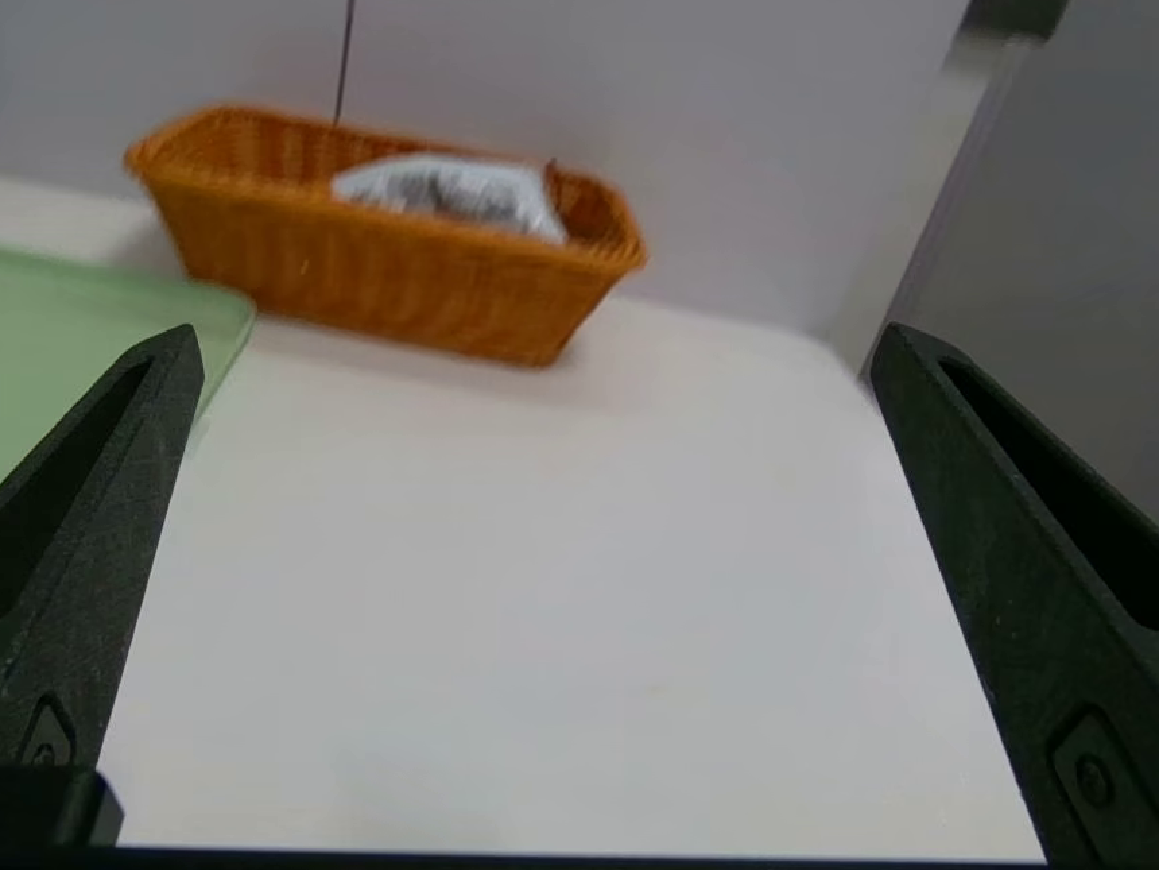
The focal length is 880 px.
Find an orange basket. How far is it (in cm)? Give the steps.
Location: (479, 292)
Edge pixels: (146, 186), (616, 281)
Size in the image = √((616 - 146)² + (281 - 186)²) = 480 px
True size ≈ 25.3 cm
Depth = focal length · true size / size in the image = 880 · 25.3 / 480 = 46.4 cm
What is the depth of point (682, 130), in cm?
61.8
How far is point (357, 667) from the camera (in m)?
0.291
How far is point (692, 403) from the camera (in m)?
0.523
